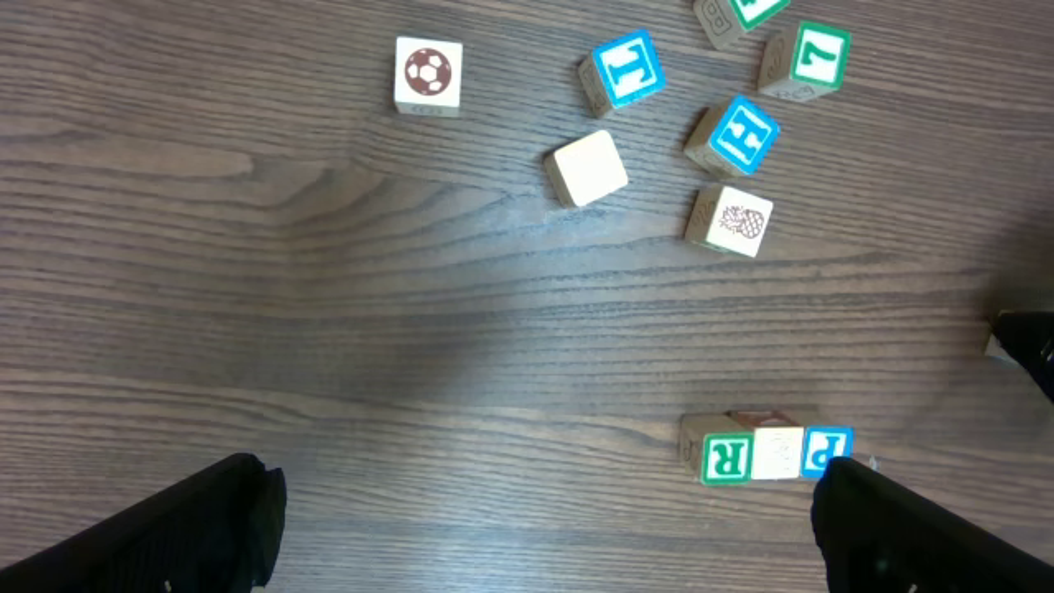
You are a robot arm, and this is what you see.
If detections are sorted by top-left-origin y in descending order, which comes first, the pineapple cube near 730,214 or the patterned cube near 620,71?
Answer: the pineapple cube
If the image is revealed gradually from the bottom up, which of the patterned cube near 620,71 or the pineapple cube near 730,214 appears last?
Answer: the patterned cube
Placing a thin print of this photo face up on a lightbox and looking down, which side would the pineapple cube near 730,214 appear on: right or left?
Answer: right
Would the claim 'the pineapple cube near 730,214 sits to the left of the white cube near 425,58 from the camera's view' be accurate?
Answer: no
If the image is cropped to the columns between its right edge and the patterned cube near 620,71's center, is the white cube near 425,58's center inside the crop?
Answer: no
